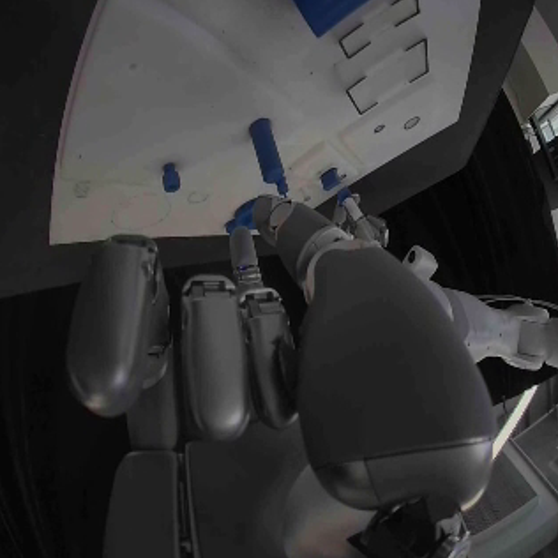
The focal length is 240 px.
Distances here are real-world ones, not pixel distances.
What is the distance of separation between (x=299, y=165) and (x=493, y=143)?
58.79 inches

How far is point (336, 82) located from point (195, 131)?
11.3 centimetres

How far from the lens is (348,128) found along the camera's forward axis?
0.222 meters

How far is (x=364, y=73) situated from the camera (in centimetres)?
13.5

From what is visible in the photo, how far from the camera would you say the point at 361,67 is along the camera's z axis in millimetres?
132

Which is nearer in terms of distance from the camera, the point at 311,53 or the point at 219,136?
the point at 311,53

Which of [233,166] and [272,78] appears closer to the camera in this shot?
[272,78]

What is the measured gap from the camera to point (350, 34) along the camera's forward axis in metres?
0.109

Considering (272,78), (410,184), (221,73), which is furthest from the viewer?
(410,184)

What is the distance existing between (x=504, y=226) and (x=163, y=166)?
5.159ft

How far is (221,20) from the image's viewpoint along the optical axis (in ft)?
0.305

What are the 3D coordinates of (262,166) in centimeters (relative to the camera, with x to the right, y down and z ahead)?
(-1.3, -6.3, 15.9)

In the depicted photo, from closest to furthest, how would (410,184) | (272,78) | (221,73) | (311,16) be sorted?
1. (311,16)
2. (221,73)
3. (272,78)
4. (410,184)

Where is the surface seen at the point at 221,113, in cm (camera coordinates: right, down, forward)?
(-3.9, -8.5, 13.9)

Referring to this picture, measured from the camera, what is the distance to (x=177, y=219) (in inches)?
10.70

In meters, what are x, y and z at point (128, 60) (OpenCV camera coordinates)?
(-0.073, -0.079, 0.080)

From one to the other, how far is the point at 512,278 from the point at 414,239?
66.1 cm

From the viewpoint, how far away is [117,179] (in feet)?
0.476

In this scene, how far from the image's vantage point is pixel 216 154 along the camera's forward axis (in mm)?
174

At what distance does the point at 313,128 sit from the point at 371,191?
1.029 ft

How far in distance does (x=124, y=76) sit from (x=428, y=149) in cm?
44.7

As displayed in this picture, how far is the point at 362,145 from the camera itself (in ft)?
0.837

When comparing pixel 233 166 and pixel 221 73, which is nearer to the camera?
pixel 221 73
